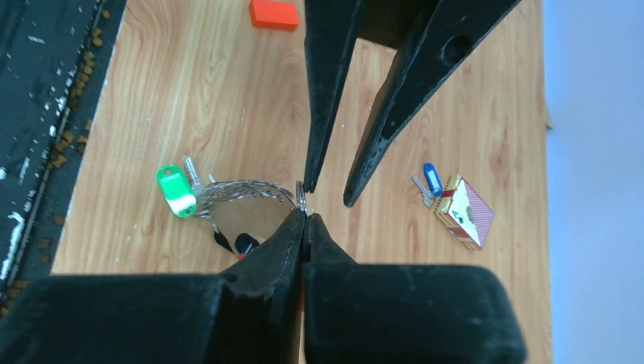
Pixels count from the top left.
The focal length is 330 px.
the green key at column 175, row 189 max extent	1.9 inches.
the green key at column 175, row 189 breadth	0.8 inches.
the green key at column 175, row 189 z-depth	10.7 inches.
